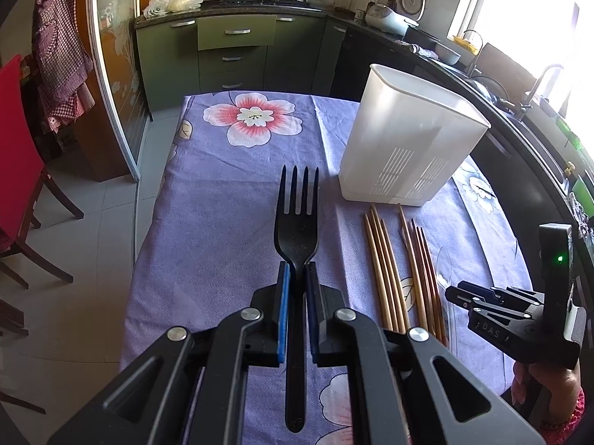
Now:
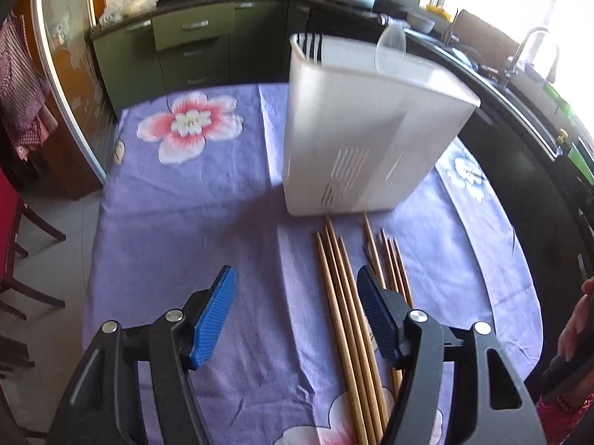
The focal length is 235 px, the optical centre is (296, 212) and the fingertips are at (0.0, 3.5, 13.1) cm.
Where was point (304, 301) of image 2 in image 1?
[355, 264]
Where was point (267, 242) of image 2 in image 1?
[327, 217]
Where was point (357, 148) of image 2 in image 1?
[406, 149]
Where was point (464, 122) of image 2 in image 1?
[478, 140]
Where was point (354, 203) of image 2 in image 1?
[394, 195]
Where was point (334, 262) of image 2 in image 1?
[378, 238]
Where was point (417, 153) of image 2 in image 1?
[443, 159]
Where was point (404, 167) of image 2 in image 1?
[433, 170]
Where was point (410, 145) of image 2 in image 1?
[440, 152]
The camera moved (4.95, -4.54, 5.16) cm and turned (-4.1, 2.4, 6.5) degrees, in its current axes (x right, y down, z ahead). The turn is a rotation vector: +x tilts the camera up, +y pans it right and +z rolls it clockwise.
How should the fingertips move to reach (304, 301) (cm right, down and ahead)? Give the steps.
Match in image 1: (355, 264)
Lens distortion: small
Without the rotation = (355, 264) rotated by (4.1, -2.4, -6.5) degrees = (348, 240)
Disparity in y = 240 - 301 = -61 px
Pixels from centre = 240 - 212 = 28 px
Depth = (focal length * move down - pixels from centre * move ahead) / disparity = (235 * (-4.54) - 28 * 5.16) / (-61) = (-1066.9 - 144.48) / (-61) = -1211.38 / (-61) = 19.9 cm
Right of the camera ~ 0.7 cm
Down from the camera ~ 7.9 cm
From the fingertips = (right, down, depth) - fingertips = (0.7, 7.9, 19.9) - (0.0, 3.5, 13.1) = (0.7, 4.4, 6.8) cm
Between the fingers? no
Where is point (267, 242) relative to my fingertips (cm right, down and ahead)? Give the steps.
Match in image 1: (327, 217)
Lens distortion: small
Without the rotation = (327, 217) rotated by (4.1, -2.4, -6.5) degrees = (317, 197)
Disparity in x = 317 - 267 = 50 px
Pixels from centre = 317 - 296 = 21 px
Depth = (focal length * move right - pixels from centre * move ahead) / disparity = (235 * 4.95 - 21 * 5.16) / 50 = (1163.25 - 108.36) / 50 = 1054.89 / 50 = 21.1 cm
Right of the camera = (x - centre x) * depth / focal length = (267 - 296) * 21.1 / 235 = -2.6 cm
Down from the camera = (y - centre y) * depth / focal length = (242 - 212) * 21.1 / 235 = 2.7 cm
From the fingertips = (right, down, depth) - fingertips = (-2.6, 2.7, 21.1) - (0.0, 3.5, 13.1) = (-2.6, -0.8, 8.0) cm
Between the fingers? no
